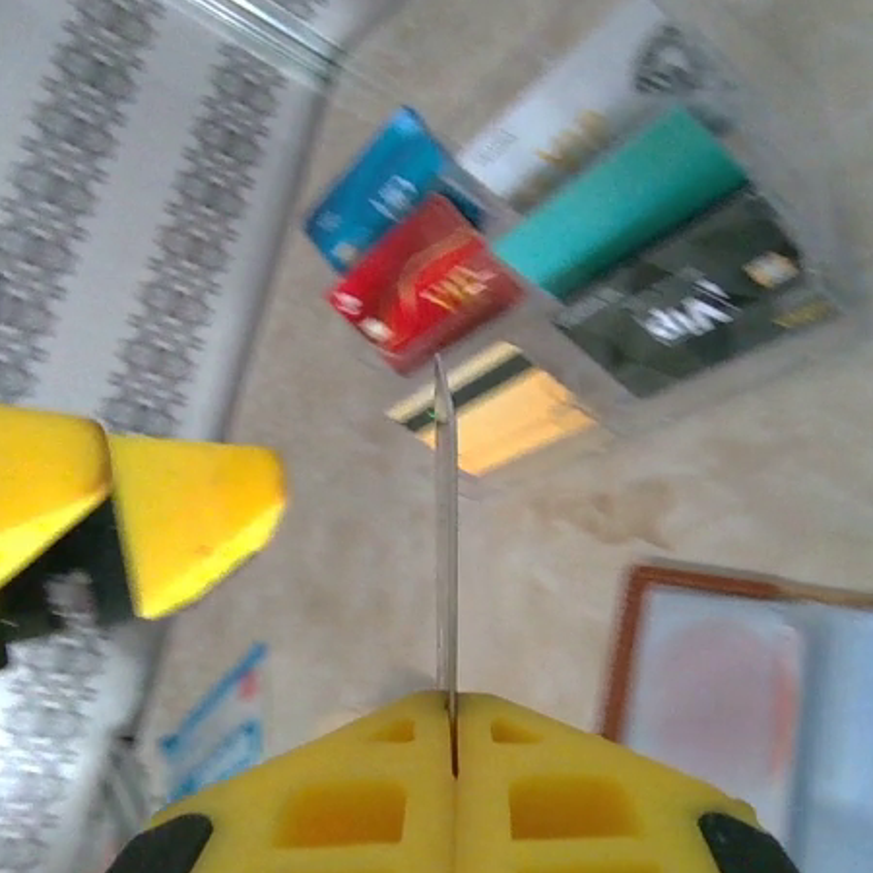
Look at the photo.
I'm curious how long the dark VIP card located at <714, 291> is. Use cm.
about 7.9 centimeters

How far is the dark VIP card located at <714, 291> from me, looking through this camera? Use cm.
about 25.2 centimeters

